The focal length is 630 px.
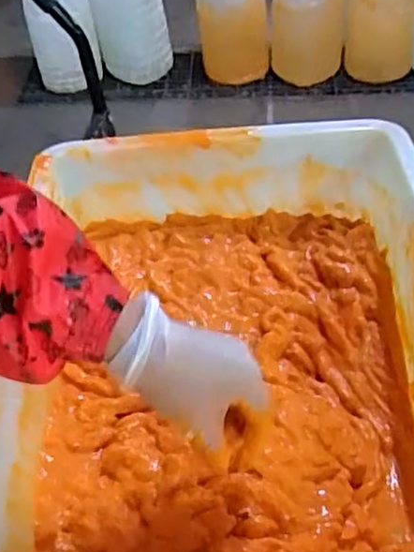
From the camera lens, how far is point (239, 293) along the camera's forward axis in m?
0.644

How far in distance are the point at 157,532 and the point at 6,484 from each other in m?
0.116

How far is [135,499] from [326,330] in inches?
10.42

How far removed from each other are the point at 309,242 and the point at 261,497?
319 mm

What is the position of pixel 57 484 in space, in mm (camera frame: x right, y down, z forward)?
(-121, 168, 490)

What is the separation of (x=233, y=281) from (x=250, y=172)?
128 millimetres

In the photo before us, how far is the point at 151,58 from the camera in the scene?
2683 millimetres

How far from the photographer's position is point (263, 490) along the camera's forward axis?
1.533 ft

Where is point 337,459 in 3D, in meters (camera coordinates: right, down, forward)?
(0.111, 0.155, 0.511)

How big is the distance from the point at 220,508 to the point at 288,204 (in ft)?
1.236

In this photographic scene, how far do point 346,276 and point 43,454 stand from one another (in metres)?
0.347

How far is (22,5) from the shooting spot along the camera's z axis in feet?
8.666

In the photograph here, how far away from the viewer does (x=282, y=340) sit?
0.609 metres

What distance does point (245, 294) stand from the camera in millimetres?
642

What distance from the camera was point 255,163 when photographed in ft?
2.301

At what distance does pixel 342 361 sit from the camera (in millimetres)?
602

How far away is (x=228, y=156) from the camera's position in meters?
0.699

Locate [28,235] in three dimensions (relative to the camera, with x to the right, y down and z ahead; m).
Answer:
(-0.096, -0.020, 0.354)
